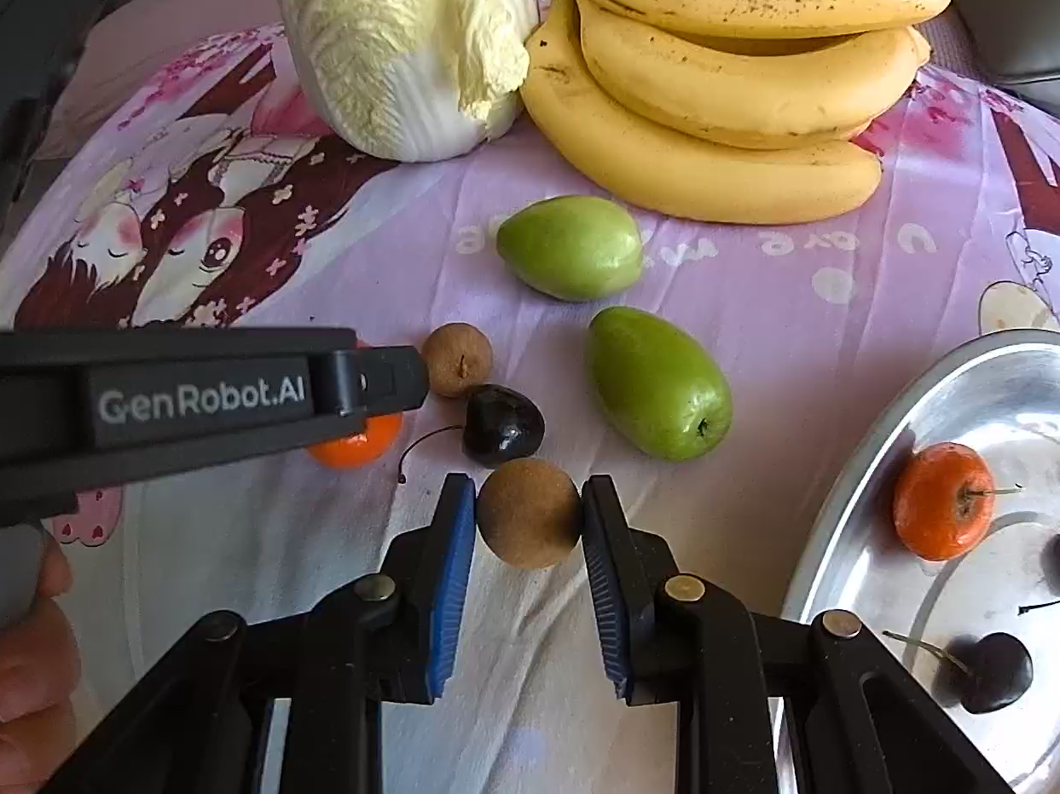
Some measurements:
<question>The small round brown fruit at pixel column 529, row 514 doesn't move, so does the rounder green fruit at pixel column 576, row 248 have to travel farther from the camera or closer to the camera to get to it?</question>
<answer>Closer.</answer>
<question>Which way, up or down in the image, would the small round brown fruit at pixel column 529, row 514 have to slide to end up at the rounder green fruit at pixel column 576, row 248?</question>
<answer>Up.</answer>
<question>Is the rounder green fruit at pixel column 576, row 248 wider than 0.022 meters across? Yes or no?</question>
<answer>Yes.</answer>
